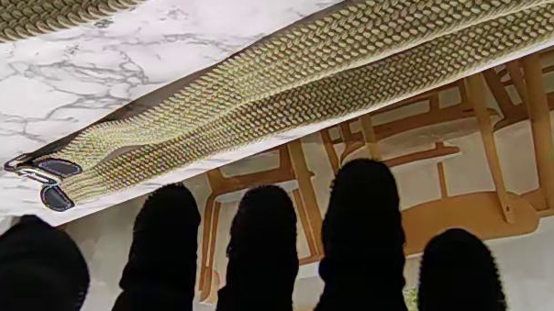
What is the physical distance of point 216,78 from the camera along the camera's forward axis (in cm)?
32.7

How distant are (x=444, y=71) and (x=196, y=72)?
0.160 metres

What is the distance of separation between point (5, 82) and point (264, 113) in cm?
17.1

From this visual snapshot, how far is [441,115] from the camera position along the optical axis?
62.8 cm

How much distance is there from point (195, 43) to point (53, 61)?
8.3 cm

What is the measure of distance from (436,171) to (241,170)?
0.252m

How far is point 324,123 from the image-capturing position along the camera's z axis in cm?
40.0

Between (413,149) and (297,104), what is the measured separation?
0.988 ft

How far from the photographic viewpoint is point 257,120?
0.373m

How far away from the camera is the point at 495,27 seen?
31.3cm

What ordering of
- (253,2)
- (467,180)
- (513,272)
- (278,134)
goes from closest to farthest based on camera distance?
1. (253,2)
2. (278,134)
3. (513,272)
4. (467,180)

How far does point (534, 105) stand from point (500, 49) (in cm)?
31.5

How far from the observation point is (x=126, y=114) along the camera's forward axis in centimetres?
35.8

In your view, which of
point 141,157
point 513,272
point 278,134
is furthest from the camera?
point 513,272

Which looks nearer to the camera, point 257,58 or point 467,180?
point 257,58

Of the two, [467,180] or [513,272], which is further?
[467,180]

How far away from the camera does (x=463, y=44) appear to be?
1.065ft

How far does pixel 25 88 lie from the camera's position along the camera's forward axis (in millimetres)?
307

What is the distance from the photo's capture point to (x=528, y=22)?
30.5 cm

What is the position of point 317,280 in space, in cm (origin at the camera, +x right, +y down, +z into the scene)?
(5.0, 15.6, 61.9)

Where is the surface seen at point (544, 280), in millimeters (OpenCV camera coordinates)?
(281, 133, 541)

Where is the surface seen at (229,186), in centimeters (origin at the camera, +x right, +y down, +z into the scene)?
(-6.8, 4.5, 70.1)

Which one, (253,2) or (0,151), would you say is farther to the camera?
(0,151)
